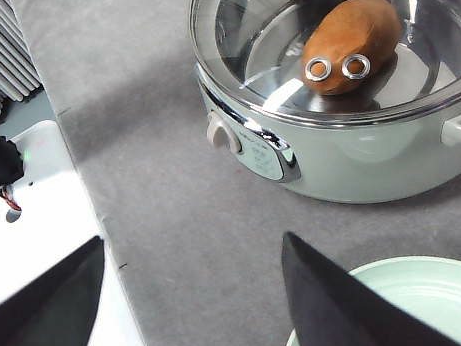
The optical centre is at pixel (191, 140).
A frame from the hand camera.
Where would the potato be in the camera's coordinate system (x forward, y right, z down)? Give x, y, z in inches.
13.8, 5.1, -3.5
